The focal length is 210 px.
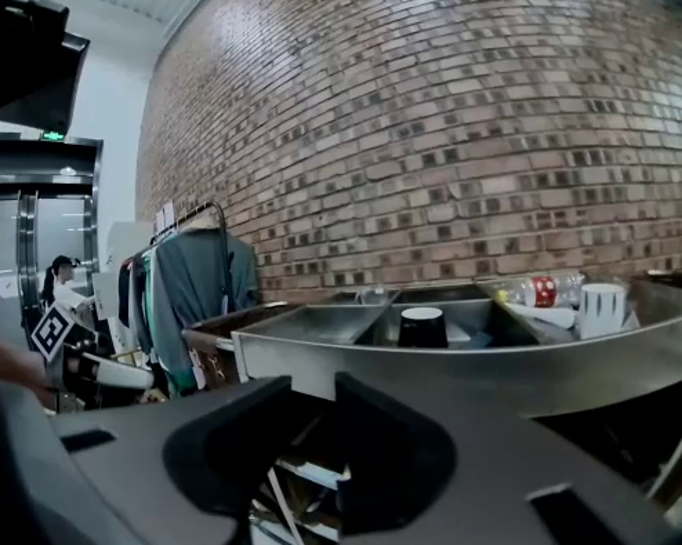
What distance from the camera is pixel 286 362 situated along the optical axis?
0.266 metres

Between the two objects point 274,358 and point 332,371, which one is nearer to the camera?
point 332,371

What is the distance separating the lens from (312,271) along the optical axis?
2.733ft

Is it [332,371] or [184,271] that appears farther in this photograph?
[184,271]

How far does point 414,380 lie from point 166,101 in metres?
3.113

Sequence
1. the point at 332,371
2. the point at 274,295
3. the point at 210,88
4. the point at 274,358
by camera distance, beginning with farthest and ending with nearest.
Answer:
1. the point at 210,88
2. the point at 274,295
3. the point at 274,358
4. the point at 332,371

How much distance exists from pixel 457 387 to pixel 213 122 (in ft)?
5.599

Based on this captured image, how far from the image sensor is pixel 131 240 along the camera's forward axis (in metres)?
1.431

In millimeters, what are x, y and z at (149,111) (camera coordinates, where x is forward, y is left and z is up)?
(1721, 2578, 2273)

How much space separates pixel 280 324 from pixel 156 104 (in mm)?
3375

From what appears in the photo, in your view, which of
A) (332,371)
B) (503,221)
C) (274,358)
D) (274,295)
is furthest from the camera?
(274,295)

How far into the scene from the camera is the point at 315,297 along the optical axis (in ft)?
2.759

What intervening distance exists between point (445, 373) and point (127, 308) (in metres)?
1.638

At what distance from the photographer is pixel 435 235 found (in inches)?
24.78

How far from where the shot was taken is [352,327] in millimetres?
464

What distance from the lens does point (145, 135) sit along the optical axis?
1752 mm

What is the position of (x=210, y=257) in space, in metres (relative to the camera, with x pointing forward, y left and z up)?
(0.772, 0.545, 0.064)

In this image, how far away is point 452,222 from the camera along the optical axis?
1.981 feet

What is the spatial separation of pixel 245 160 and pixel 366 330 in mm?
1077

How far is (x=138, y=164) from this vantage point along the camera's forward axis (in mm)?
1881

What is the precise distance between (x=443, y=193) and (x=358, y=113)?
437 millimetres

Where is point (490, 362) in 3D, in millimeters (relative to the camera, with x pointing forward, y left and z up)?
(165, -140, -82)

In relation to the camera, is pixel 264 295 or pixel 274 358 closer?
pixel 274 358
